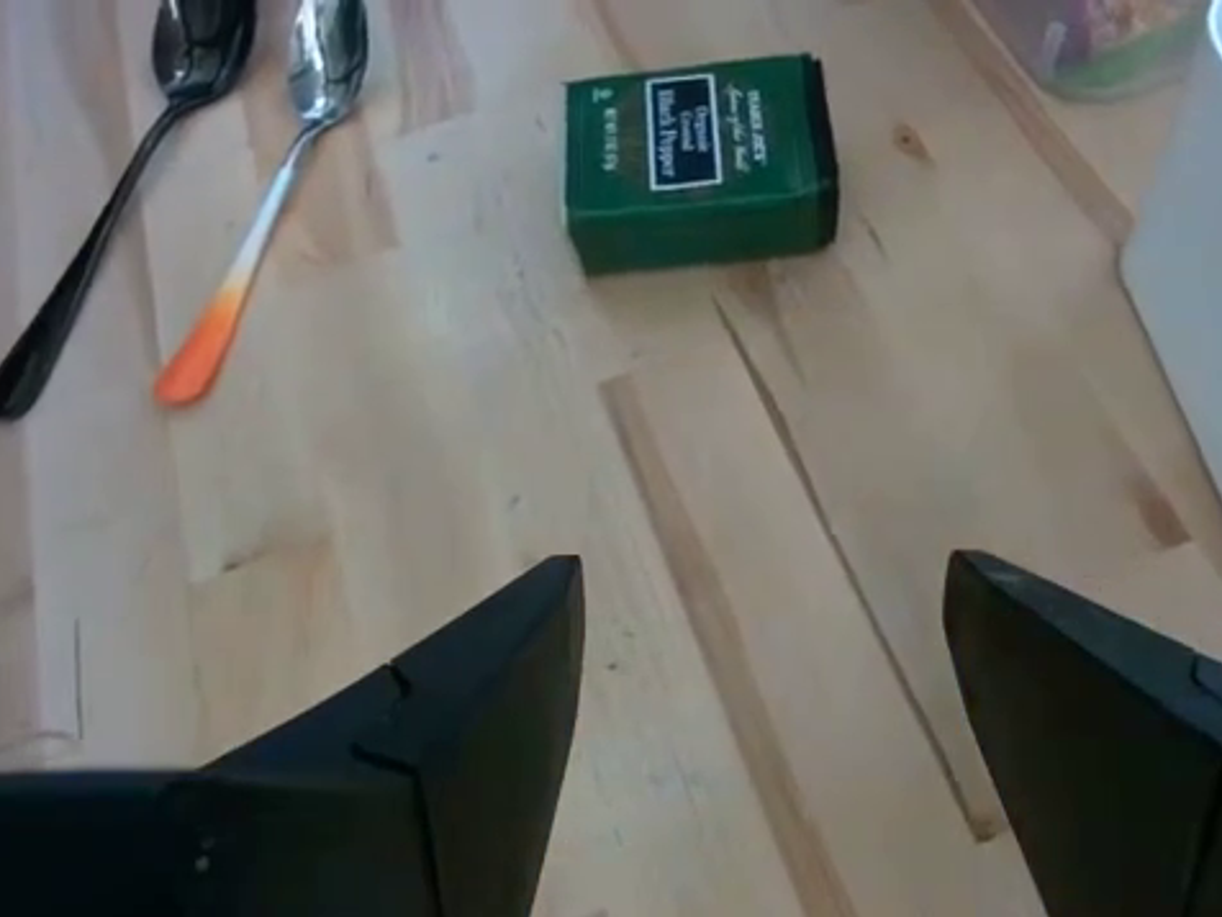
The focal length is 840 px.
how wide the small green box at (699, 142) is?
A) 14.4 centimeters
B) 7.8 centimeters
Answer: B
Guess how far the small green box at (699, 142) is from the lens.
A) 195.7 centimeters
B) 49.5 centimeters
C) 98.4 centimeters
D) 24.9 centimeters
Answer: D
